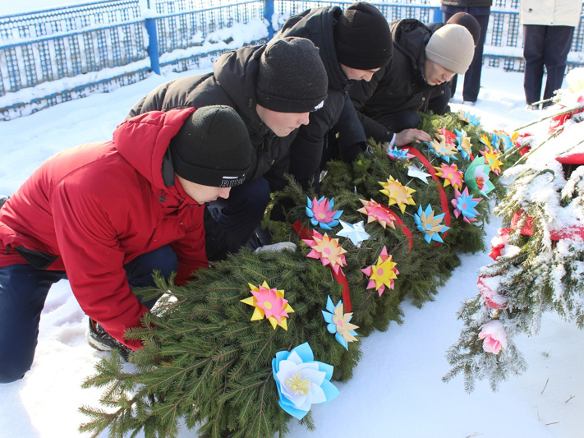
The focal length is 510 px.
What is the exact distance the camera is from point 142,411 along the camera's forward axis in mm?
1563

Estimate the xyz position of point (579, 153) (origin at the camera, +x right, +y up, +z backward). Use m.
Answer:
(0.80, 0.18, -1.41)

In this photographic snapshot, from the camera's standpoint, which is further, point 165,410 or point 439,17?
point 439,17

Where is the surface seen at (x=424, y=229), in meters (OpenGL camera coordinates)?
(0.65, -0.05, -2.48)

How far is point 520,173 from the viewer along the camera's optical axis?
5.10 ft

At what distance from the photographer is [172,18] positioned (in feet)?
21.9

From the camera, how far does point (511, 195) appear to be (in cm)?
156

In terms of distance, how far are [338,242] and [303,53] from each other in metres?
0.80

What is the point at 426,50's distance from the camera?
3047mm

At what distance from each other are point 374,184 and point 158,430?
1.55 metres

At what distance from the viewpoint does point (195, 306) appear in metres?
1.79

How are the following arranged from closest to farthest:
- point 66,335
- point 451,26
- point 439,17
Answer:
point 66,335, point 451,26, point 439,17

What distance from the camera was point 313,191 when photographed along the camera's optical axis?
246cm

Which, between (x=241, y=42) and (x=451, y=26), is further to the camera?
(x=241, y=42)

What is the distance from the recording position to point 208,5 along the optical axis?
7395 mm

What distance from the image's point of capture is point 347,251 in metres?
2.13

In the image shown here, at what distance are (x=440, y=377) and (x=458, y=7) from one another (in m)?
4.64

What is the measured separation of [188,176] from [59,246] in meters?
0.50

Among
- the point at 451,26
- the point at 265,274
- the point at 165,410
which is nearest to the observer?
the point at 165,410

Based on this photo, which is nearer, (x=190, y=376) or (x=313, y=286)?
(x=190, y=376)

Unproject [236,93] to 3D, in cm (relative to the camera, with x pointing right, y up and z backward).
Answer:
(-23, 52, -208)

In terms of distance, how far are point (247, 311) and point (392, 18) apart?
6665 mm

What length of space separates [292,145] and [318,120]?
201mm
